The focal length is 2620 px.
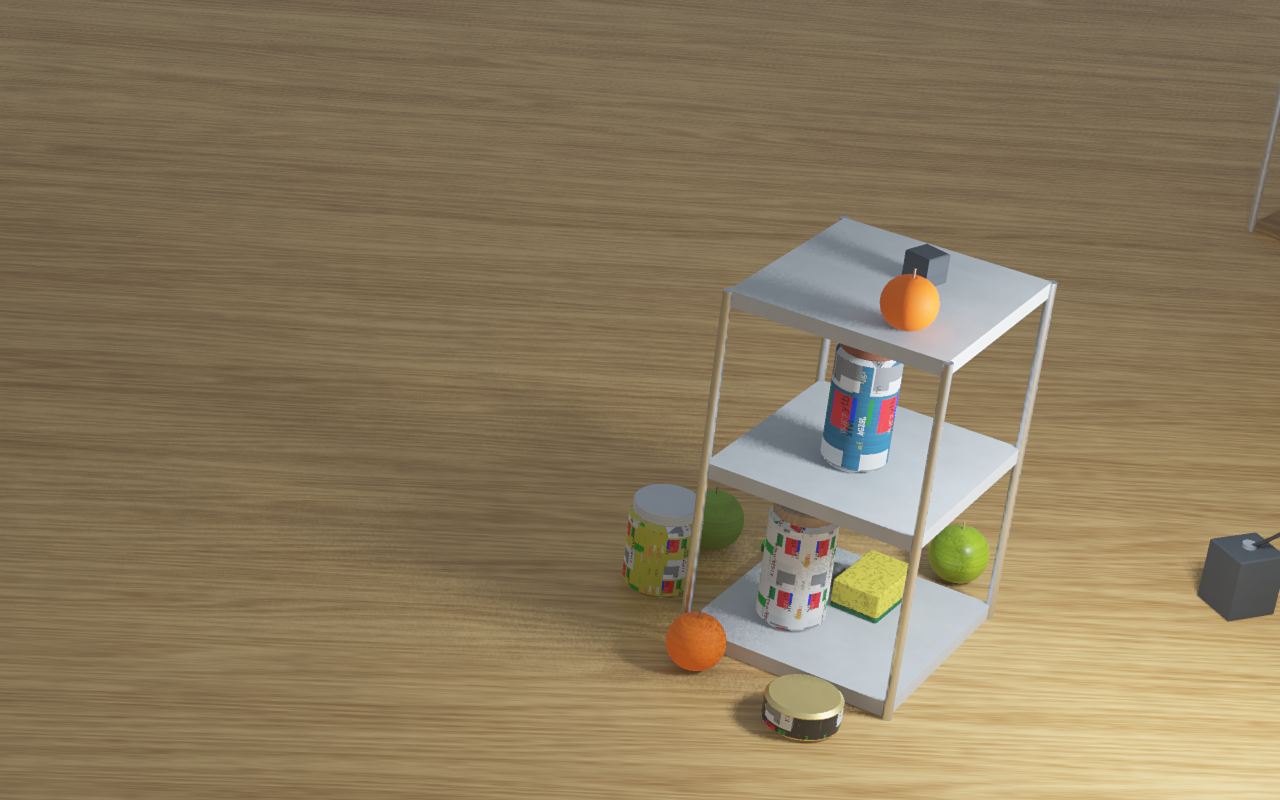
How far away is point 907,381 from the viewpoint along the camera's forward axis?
11.711ft

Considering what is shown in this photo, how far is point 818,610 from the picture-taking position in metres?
2.90

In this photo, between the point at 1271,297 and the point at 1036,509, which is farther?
the point at 1271,297

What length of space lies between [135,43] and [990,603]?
211.3cm

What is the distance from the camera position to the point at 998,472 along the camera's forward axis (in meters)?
2.87

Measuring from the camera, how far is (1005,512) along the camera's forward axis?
2950mm

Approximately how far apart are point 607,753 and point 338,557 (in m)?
0.47

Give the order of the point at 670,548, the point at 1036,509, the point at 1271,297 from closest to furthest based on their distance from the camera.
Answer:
the point at 670,548
the point at 1036,509
the point at 1271,297

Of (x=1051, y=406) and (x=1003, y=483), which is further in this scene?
(x=1051, y=406)

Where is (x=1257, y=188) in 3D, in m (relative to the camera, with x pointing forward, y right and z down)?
(4.195, 0.990, -0.339)

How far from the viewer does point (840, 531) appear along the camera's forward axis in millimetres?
3162

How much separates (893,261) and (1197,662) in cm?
59.0

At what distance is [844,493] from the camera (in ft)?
9.10

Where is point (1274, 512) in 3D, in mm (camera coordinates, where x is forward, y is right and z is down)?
(3331, 808, 143)

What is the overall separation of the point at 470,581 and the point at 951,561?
1.838ft

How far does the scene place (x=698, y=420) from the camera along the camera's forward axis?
339.3 centimetres

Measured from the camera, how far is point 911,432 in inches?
115.09
